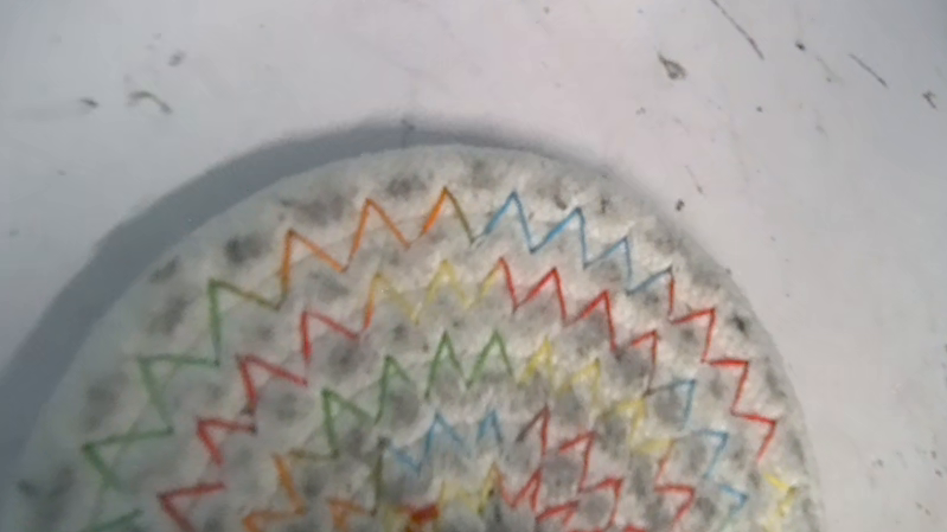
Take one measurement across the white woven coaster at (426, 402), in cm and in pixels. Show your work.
Physical span: about 10.1 cm
Edge pixels: (14, 491), (816, 491)
Span in the image = 816 - 14 = 802 px
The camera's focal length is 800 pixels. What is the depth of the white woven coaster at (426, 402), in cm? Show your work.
Distance = focal length * physical span / span in the image = 800 * 10.1 / 802 = 10.1 cm
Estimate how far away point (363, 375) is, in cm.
9.5
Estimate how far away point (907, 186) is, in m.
0.145
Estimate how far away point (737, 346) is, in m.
0.116
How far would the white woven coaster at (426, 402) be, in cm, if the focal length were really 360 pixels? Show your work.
Distance = focal length * physical span / span in the image = 360 * 10.1 / 802 = 4.5 cm
